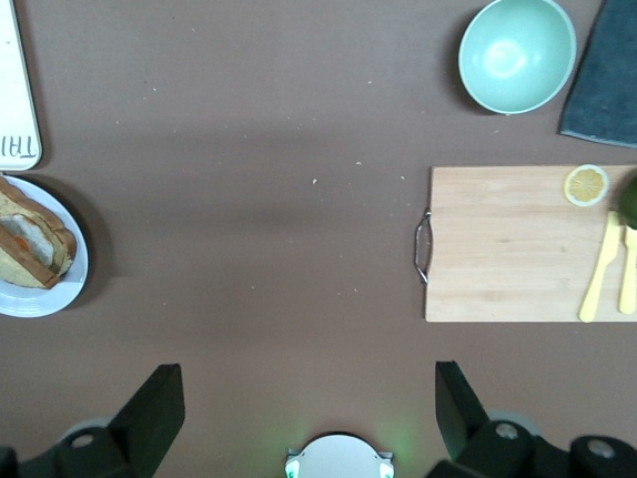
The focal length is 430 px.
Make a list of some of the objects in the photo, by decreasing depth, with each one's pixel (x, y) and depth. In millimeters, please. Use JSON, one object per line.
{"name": "yellow knife", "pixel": [610, 243], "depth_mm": 600}
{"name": "yellow lemon", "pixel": [587, 184], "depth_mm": 576}

